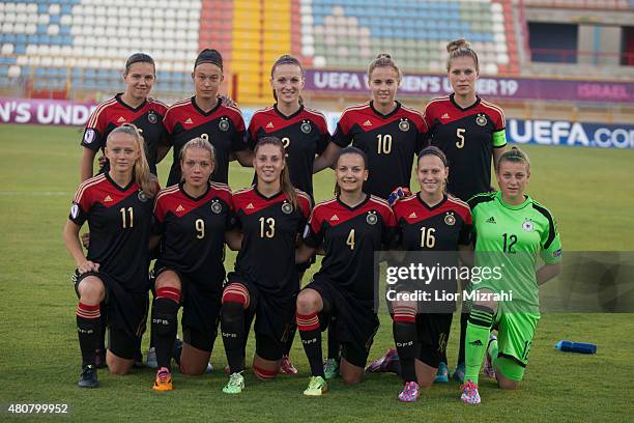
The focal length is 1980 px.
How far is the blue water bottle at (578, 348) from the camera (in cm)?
1274.2
